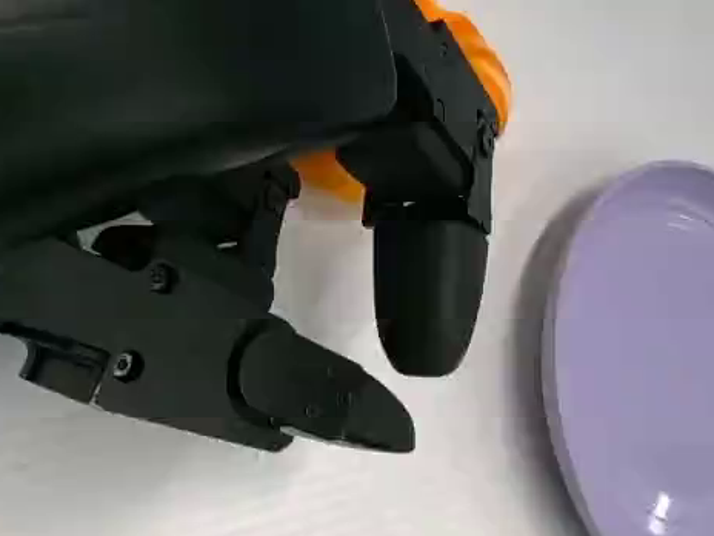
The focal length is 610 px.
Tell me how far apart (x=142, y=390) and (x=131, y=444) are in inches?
3.98

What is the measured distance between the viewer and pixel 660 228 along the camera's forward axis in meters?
0.28

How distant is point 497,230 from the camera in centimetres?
24.7

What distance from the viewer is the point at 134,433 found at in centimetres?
17.4

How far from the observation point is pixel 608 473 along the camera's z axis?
23.9 cm

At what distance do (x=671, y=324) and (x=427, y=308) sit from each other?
19.4 cm

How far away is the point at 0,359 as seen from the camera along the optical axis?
0.538 feet

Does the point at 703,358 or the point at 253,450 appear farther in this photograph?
the point at 703,358

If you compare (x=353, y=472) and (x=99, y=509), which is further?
(x=353, y=472)

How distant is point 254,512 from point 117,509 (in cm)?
3.8

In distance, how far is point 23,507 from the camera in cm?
15.9

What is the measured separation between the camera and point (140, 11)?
6.2cm

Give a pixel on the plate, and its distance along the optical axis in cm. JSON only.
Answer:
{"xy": [690, 395], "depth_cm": 27.1}

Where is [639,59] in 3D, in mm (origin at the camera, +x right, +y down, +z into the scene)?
(151, -112, 313)

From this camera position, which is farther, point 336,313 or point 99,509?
point 336,313

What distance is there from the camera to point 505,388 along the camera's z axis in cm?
23.2

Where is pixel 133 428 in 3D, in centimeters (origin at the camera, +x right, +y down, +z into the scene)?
(-6.2, 4.5, 17.3)

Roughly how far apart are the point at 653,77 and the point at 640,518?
224 mm
